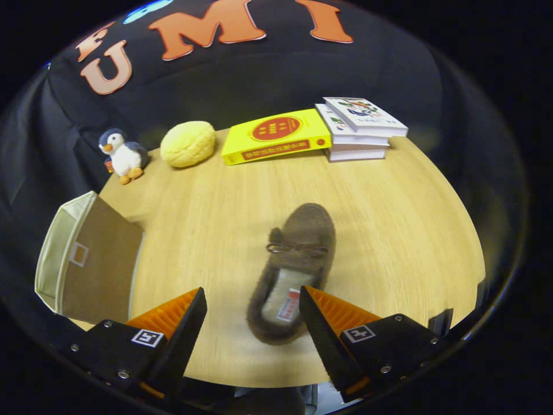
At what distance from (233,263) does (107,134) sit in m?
0.619

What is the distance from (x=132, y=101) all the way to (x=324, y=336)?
981 mm

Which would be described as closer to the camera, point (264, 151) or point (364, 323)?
point (364, 323)

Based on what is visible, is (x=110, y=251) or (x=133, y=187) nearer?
(x=110, y=251)

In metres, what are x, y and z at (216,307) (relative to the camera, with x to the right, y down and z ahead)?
(-0.088, 0.178, 0.244)

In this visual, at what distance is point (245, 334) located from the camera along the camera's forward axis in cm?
21.2

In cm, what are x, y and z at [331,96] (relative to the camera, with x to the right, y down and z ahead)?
(20.9, -44.5, 53.8)

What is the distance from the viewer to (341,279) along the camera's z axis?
25.1 cm

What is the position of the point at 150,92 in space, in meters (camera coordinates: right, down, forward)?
(-0.477, -0.547, 0.489)

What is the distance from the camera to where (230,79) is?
50.0 cm

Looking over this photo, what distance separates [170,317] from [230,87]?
72.8cm

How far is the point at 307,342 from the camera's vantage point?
0.193 m

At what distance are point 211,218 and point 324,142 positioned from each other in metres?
0.306

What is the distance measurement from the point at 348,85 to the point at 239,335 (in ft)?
2.651

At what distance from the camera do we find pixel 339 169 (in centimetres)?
39.4

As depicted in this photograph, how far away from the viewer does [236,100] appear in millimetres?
574

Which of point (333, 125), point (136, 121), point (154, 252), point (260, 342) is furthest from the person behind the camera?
point (136, 121)

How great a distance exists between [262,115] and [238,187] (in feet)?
1.364

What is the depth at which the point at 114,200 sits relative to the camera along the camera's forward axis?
46.0cm

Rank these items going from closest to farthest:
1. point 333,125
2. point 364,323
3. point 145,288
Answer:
1. point 364,323
2. point 145,288
3. point 333,125

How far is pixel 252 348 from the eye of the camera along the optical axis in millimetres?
194

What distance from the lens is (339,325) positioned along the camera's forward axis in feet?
0.272
